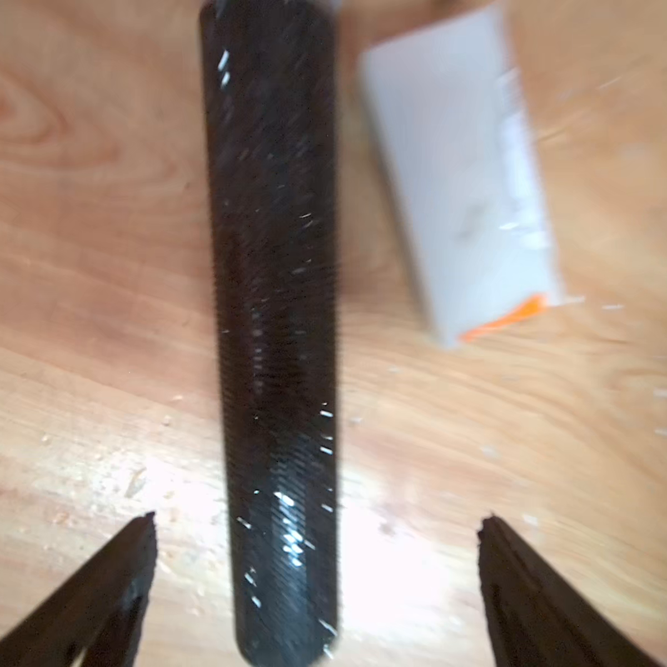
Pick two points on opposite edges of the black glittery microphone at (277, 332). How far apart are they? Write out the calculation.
Real size ≈ 3.5 cm
Opposite edges: (218, 333), (337, 332)
Apparent size = sqrt((337 - 218)^2 + (333 - 332)^2) = 119 px
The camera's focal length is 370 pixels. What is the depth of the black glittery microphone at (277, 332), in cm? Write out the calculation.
Distance from the camera = focal length * real size / apparent size = 370 * 3.5 / 119 = 10.9 cm
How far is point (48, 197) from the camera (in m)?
0.126
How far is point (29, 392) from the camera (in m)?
0.133
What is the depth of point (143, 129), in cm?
12.7
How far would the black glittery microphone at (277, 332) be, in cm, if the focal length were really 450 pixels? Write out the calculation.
Distance from the camera = focal length * real size / apparent size = 450 * 3.5 / 119 = 13.2 cm
